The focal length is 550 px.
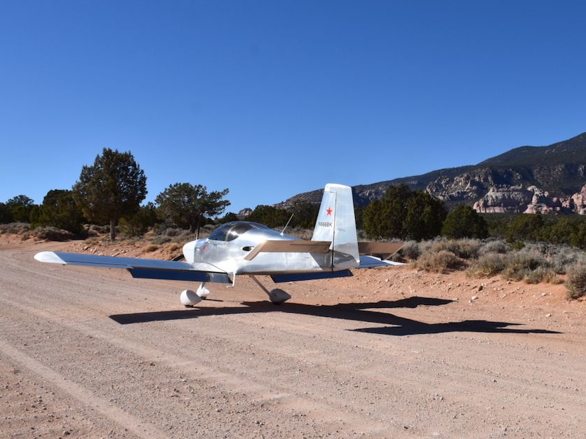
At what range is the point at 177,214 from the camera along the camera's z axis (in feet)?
136

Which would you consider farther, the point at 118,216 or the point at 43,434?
the point at 118,216

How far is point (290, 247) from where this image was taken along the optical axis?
1002 centimetres

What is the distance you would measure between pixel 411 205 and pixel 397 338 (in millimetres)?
34330

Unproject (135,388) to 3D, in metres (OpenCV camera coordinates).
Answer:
(-1.57, 1.70, 5.66)

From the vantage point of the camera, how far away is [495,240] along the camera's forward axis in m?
19.2

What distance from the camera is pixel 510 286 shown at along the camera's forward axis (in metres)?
12.8

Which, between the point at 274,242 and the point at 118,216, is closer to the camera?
the point at 274,242

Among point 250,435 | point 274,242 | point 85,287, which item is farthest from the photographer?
point 85,287

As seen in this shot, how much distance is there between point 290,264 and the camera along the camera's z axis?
455 inches

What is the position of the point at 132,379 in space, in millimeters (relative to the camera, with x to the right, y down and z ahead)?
(-1709, 1712, 6052)

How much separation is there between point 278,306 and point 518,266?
6.10 meters

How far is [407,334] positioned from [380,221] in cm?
3446

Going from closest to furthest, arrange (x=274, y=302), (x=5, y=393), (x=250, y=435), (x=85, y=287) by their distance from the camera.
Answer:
(x=250, y=435) < (x=5, y=393) < (x=274, y=302) < (x=85, y=287)

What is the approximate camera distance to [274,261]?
11.8 metres

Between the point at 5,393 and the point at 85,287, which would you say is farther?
the point at 85,287

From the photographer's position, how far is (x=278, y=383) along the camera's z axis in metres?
5.83

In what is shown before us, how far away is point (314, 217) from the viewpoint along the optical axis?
58821 millimetres

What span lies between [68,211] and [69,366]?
4398 cm

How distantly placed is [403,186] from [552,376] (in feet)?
144

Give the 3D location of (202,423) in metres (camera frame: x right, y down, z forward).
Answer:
(-0.73, 1.68, 4.60)

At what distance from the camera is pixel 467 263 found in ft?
51.1

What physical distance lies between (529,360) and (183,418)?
446cm
